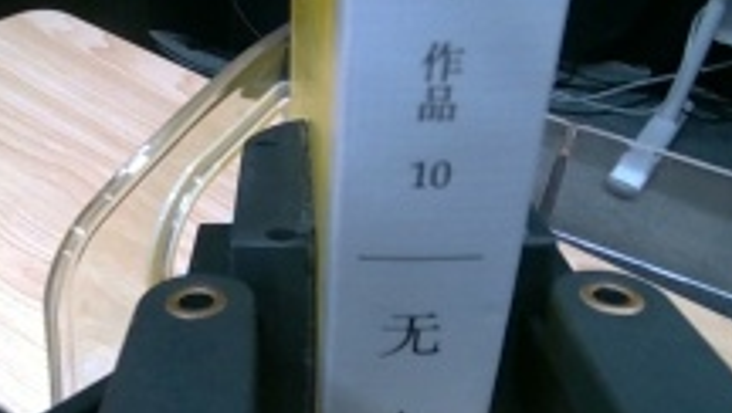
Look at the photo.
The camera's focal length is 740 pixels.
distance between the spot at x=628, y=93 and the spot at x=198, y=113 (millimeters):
1978
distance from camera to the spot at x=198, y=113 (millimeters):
192
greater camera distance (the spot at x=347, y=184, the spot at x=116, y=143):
spot at x=116, y=143
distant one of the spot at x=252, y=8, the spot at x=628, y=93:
spot at x=628, y=93
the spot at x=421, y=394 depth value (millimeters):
76
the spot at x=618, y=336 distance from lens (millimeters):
70
